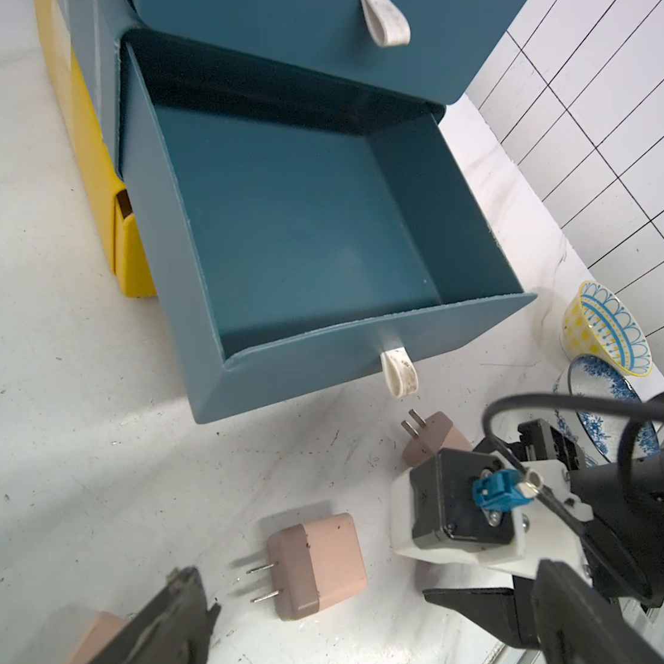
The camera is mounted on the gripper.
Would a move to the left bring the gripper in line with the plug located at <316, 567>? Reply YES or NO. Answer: YES.
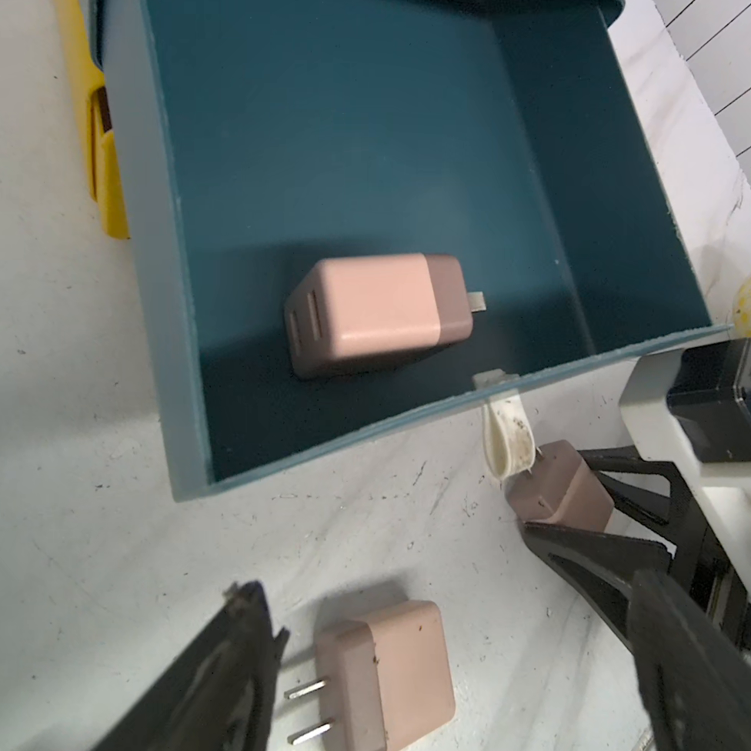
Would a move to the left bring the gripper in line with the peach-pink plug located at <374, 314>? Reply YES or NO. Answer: YES.
